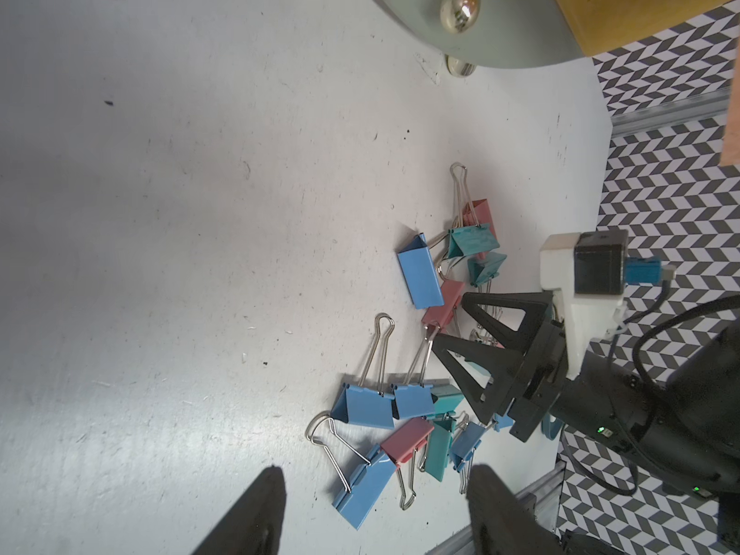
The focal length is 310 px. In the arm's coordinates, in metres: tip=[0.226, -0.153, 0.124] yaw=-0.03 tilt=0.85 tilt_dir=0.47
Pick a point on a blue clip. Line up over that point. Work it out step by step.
Blue clip: pixel (361, 407)
Spot straight below the gripper: (225, 379)
Offset right in the picture ~ 0.091 m
Offset up in the picture ~ -0.039 m
Picture right, in the arm's axes = (cos(yaw), sin(yaw)) = (cos(-0.03), sin(-0.03)) = (1.000, -0.030)
Picture up, in the arm's axes = (-sin(yaw), cos(yaw)) = (0.030, 1.000)
Move = offset right * picture right + offset up * picture up = 0.091 * (1.000, -0.030) + (-0.039) * (0.030, 1.000) = (0.090, -0.042) m
Goal = tip + move = (0.226, -0.153) + (0.090, -0.042) = (0.316, -0.195) m
Length of the move = sqrt(0.090**2 + (-0.042)**2) = 0.099 m
Lined up before the move (within 0.02 m)? 0.099 >= 0.02, so no
